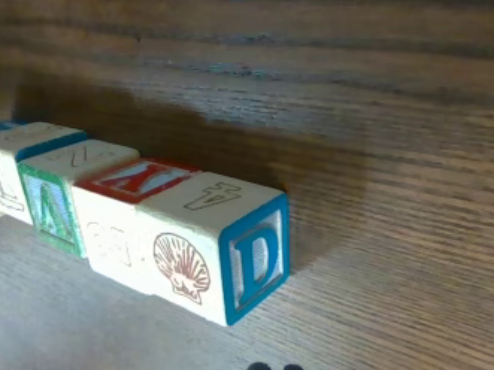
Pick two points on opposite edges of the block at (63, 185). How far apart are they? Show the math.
True span ≈ 3.8 cm
Edge pixels: (38, 233), (89, 140)
Apparent span = √((89 - 38)² + (233 - 140)²) = 106 px
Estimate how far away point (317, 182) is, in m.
0.130
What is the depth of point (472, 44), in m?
0.095
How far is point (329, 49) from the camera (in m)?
0.114
